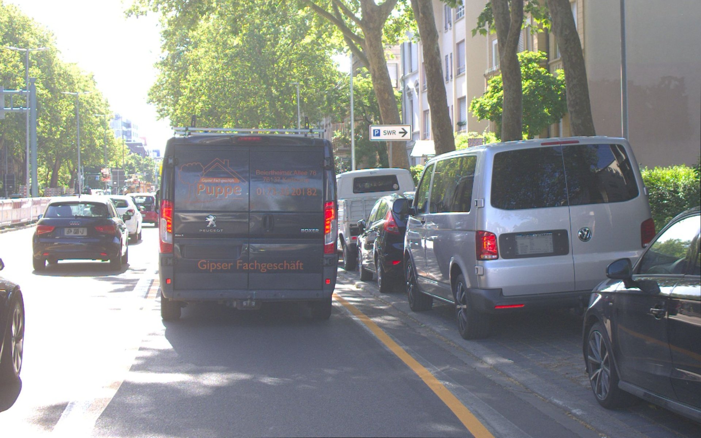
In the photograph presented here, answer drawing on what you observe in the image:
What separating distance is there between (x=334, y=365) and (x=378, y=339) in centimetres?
187

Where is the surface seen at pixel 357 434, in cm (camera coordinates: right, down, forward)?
(6, 139, 796)

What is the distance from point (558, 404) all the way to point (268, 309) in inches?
205

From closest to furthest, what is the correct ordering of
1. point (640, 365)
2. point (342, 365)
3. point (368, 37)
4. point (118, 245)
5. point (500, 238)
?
point (640, 365) < point (342, 365) < point (500, 238) < point (118, 245) < point (368, 37)

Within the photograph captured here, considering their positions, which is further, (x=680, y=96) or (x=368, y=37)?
(x=680, y=96)

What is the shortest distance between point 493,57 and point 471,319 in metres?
49.5

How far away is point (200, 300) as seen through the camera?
13.5 m

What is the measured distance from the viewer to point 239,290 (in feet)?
44.9

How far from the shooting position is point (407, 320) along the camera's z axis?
14967 millimetres

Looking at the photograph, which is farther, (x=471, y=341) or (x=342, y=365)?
(x=471, y=341)

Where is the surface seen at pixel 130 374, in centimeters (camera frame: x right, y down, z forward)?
(-184, 134, 1056)

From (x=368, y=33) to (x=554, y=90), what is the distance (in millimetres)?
10926

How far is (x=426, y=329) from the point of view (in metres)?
14.1

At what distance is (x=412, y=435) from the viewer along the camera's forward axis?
8008mm

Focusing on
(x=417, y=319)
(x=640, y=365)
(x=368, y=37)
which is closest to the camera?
(x=640, y=365)

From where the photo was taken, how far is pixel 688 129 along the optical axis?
151 feet

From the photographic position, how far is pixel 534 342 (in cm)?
1211

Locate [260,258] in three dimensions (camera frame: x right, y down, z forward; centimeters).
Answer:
(-96, 47, 1371)

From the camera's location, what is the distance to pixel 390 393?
9.75 m

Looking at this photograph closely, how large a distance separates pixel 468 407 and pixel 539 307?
2887mm

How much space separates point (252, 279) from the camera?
13709mm

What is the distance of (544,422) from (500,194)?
3787 mm

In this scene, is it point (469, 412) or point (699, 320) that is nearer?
point (699, 320)
